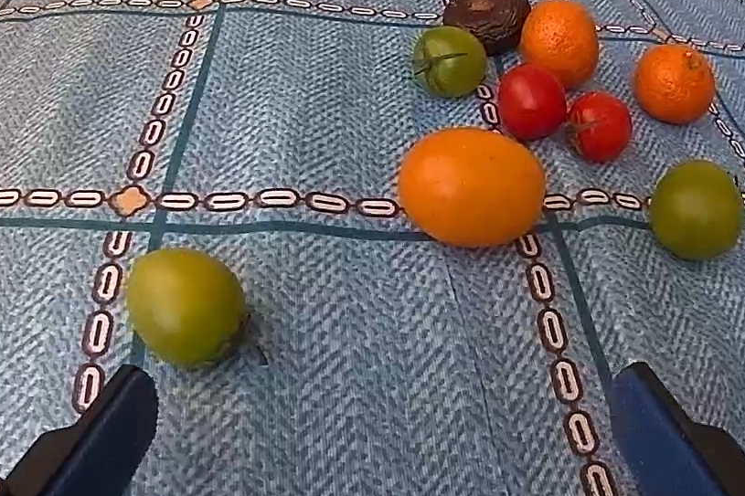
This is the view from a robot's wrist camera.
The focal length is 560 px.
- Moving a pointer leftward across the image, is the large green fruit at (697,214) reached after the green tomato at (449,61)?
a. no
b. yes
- a.
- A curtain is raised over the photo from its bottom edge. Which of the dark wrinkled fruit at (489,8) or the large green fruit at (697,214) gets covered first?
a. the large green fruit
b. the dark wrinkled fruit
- a.
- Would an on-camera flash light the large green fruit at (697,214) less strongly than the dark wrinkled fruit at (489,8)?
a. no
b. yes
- a.
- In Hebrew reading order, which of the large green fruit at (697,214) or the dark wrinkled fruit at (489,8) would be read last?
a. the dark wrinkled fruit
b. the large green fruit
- a.
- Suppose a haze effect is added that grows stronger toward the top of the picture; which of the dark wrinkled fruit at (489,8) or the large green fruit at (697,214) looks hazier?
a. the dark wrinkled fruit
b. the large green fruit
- a.
